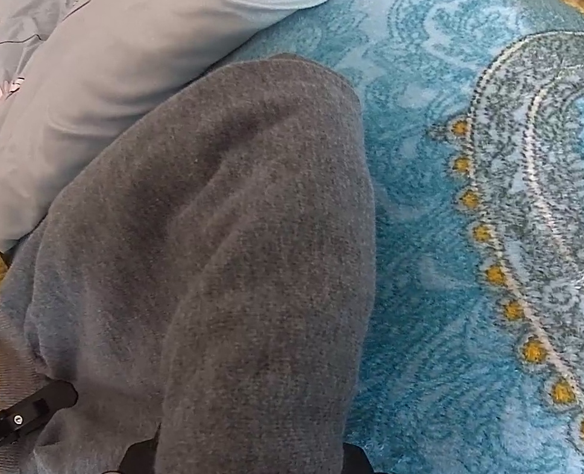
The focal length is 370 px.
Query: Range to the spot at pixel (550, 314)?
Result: ~96 mm
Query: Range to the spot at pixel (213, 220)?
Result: ~108 mm
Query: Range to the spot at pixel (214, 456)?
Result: ~67 mm
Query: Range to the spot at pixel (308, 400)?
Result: ~76 mm
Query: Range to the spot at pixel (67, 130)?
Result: ~260 mm
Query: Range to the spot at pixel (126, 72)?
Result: ~229 mm
